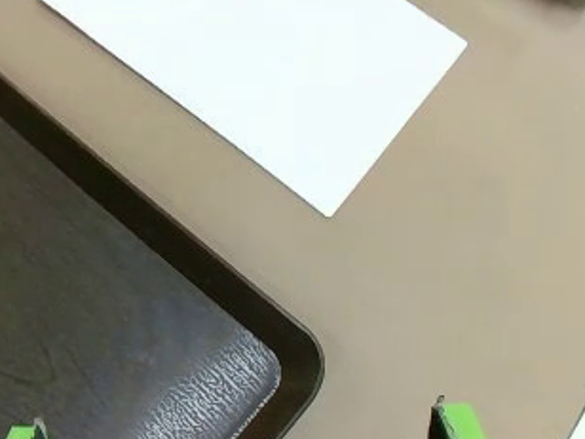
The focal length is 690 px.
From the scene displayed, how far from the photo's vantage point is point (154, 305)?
1.439 feet

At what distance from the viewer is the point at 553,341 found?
1.585 ft

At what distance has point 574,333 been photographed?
489mm

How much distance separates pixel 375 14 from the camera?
565 mm

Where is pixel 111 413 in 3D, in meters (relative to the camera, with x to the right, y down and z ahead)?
(-0.111, 0.122, 0.407)

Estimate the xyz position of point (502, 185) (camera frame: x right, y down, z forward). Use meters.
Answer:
(0.165, -0.026, 0.523)

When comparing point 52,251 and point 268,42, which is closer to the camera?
point 52,251

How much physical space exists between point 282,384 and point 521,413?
0.575 feet

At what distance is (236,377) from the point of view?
43.1 centimetres

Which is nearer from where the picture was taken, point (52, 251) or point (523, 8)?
point (52, 251)

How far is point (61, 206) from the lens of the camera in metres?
0.452

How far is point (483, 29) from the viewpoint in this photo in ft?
1.911

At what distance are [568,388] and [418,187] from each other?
18.9cm

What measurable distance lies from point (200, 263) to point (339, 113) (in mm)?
167

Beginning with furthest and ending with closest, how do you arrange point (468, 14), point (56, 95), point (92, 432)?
point (468, 14), point (56, 95), point (92, 432)

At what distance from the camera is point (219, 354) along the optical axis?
0.434 m

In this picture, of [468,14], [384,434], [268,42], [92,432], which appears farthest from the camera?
[468,14]

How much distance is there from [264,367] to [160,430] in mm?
78

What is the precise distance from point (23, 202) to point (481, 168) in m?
0.344

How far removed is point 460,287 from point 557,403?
0.372ft

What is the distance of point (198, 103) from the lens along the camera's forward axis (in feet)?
1.648

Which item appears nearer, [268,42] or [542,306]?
[542,306]

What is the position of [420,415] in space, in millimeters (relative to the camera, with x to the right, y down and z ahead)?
(88, 131, 446)
